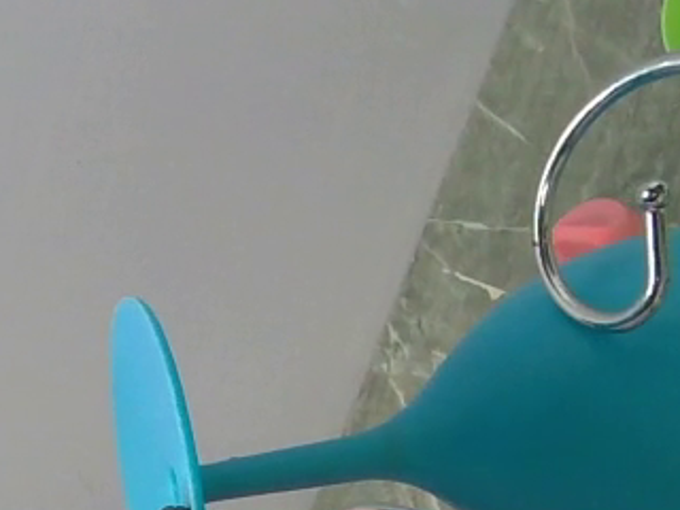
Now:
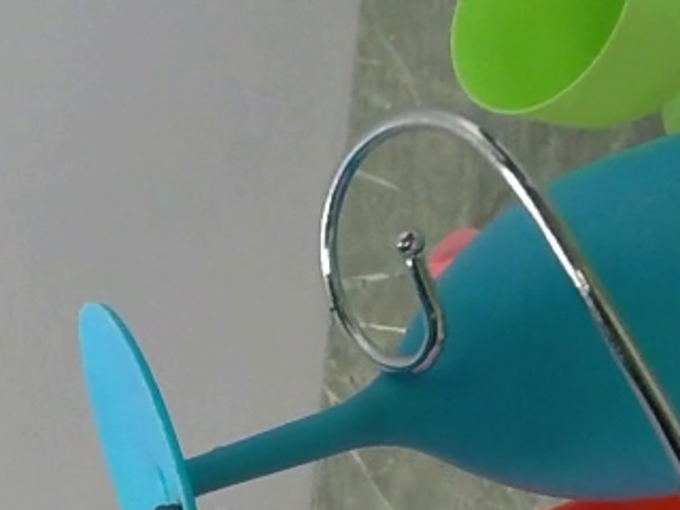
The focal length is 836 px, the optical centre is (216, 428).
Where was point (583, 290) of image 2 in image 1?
out of view
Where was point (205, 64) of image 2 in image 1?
out of view
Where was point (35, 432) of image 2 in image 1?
[98, 294]
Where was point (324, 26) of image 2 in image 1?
out of view
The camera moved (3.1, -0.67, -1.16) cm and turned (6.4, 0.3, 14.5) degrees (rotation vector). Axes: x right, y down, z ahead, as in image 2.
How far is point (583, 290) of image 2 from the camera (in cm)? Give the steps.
Match in image 1: out of view, so can't triangulate
Depth by eye ≈ 15.9 cm
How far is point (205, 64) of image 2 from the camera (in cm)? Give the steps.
Match in image 1: out of view, so can't triangulate
Depth by eye ≈ 58.3 cm
